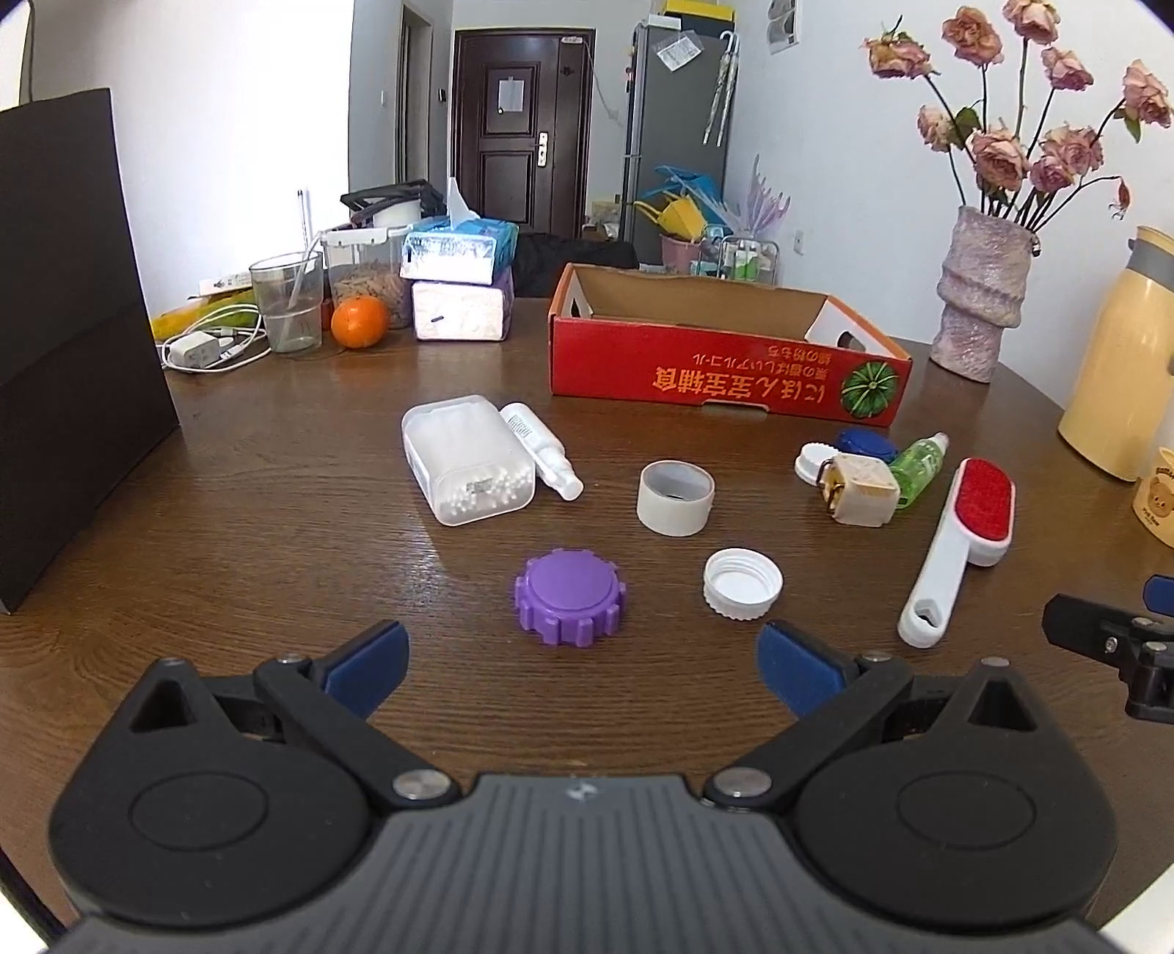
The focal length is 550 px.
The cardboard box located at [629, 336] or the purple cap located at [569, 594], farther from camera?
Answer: the cardboard box
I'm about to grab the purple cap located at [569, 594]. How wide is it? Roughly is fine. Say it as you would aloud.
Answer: two inches
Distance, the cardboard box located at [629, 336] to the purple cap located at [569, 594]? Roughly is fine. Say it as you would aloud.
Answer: ten inches
